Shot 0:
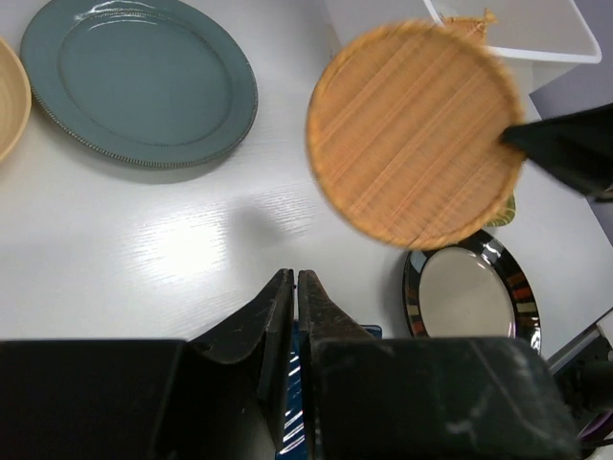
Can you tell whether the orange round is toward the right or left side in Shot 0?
right

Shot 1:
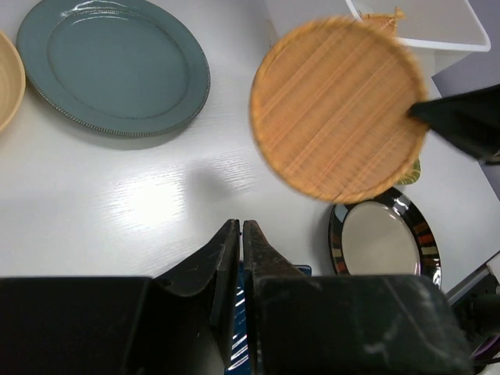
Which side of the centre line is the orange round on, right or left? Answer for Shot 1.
right

